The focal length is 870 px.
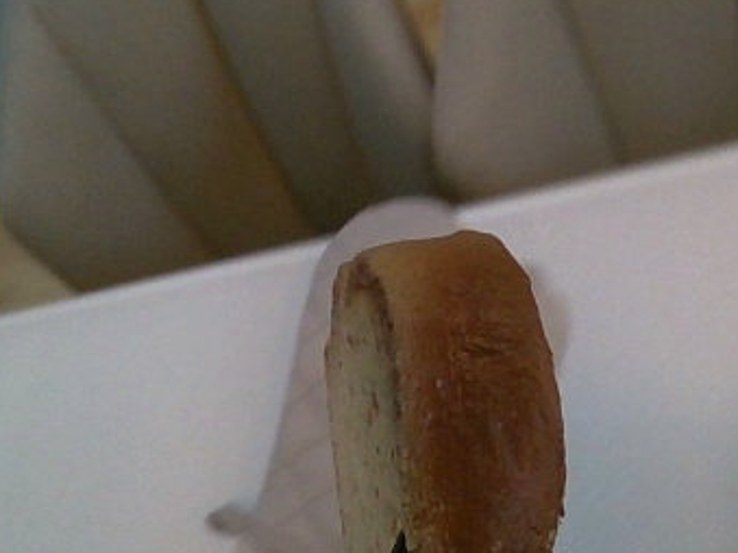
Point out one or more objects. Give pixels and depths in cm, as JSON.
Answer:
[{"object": "bread", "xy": [451, 412], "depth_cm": 8.5}]

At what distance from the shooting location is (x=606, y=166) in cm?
70.1

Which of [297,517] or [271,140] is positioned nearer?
[297,517]

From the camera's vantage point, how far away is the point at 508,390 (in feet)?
0.29

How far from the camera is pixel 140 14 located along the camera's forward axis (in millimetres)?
801

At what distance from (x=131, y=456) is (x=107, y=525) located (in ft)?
0.17

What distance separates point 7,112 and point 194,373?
36.3 centimetres

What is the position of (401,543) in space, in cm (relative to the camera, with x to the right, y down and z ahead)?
(0.3, 2.7, 8.5)

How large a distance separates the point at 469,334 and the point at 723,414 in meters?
0.41

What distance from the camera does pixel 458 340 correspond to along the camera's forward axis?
0.09 m

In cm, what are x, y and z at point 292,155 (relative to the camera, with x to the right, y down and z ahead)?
(-7.4, -11.7, 86.2)

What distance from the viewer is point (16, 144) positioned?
824 millimetres

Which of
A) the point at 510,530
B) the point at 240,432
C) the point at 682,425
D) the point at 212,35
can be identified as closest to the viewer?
the point at 510,530

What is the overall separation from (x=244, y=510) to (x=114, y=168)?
1.548 feet

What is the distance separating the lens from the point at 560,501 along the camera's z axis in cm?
8.6

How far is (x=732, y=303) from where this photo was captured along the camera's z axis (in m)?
0.49

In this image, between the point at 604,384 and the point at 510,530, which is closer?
the point at 510,530

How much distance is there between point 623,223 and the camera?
0.55 meters
